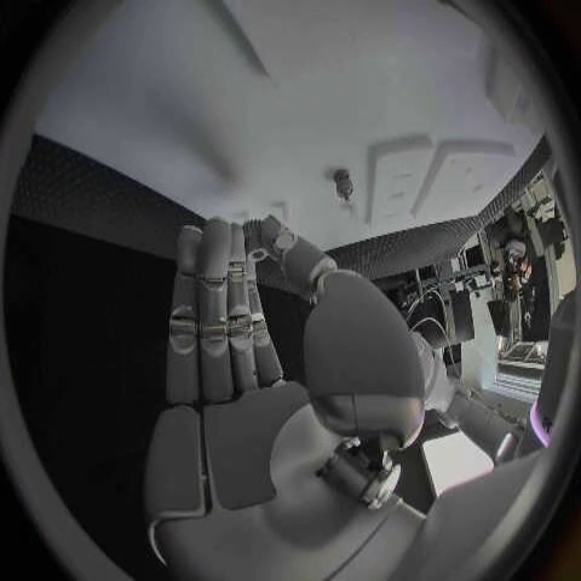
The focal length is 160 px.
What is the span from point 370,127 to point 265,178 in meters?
0.084

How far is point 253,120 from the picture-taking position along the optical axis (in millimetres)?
74

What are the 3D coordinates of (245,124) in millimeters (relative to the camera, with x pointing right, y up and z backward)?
(-24, 78, -75)

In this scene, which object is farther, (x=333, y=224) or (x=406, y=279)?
(x=406, y=279)

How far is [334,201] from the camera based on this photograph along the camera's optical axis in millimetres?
154

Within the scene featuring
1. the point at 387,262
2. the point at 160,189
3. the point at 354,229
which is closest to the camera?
the point at 160,189

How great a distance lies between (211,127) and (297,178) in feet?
0.242

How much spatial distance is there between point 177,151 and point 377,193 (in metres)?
0.167

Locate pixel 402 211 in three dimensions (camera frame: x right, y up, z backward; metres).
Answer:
(0.142, 0.078, -0.161)

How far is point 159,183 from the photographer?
0.314ft

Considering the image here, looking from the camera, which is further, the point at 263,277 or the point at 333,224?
the point at 263,277

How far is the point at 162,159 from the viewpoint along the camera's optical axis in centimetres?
7.9

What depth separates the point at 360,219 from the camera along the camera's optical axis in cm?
19.0

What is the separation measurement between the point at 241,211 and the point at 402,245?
0.322 metres

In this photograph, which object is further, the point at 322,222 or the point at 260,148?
the point at 322,222

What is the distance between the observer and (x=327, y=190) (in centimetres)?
13.9

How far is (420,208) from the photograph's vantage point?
0.517ft

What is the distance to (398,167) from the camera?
0.326 ft

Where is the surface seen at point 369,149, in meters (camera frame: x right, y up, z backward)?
(0.062, 0.084, -0.094)

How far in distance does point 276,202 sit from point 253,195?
0.025m

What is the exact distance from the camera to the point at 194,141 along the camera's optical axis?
7.7cm

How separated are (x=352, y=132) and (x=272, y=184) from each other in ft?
0.234

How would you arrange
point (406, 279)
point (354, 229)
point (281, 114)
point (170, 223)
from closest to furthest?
1. point (281, 114)
2. point (170, 223)
3. point (354, 229)
4. point (406, 279)
